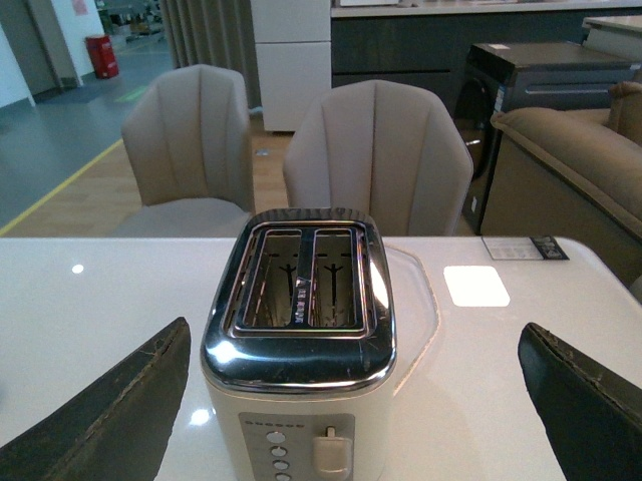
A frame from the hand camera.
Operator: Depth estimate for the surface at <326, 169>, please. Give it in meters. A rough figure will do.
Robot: 1.11 m.
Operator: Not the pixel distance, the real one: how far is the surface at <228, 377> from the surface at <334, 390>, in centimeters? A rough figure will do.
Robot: 7 cm.
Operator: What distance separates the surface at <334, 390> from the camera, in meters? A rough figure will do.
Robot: 0.27 m.
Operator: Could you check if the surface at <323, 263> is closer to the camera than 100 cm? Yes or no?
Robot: Yes.
